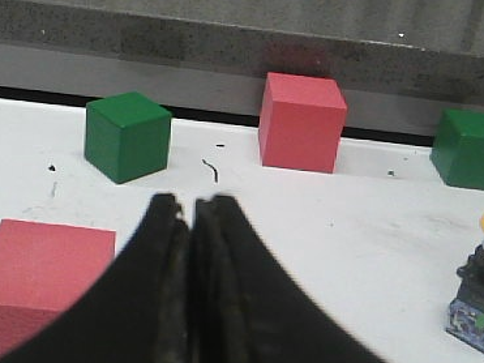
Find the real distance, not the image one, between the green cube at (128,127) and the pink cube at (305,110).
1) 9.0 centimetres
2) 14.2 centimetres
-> 2) 14.2 centimetres
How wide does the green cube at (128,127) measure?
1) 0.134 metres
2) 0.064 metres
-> 2) 0.064 metres
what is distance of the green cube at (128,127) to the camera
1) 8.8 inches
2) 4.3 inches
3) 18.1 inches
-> 3) 18.1 inches
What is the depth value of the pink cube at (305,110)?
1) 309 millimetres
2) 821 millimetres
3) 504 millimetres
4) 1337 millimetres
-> 3) 504 millimetres
